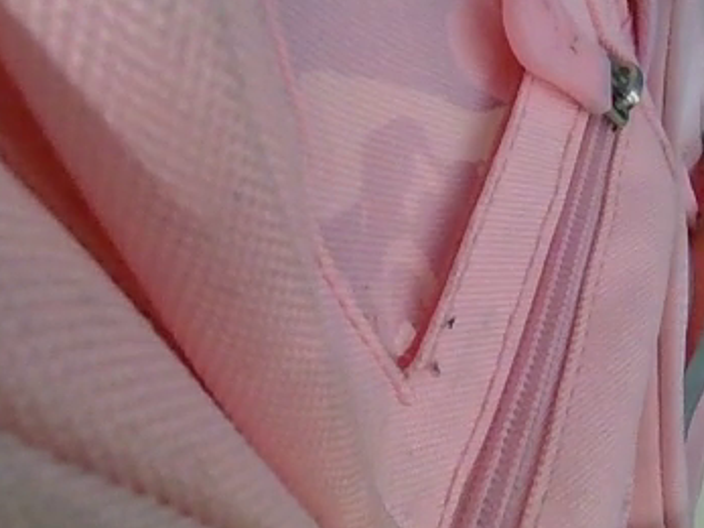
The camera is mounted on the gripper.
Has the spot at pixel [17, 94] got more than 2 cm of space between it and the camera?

Yes.

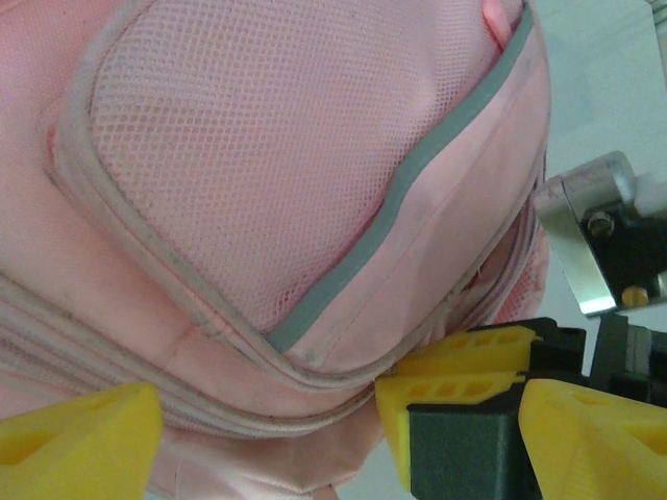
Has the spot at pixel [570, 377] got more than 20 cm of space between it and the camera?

No.

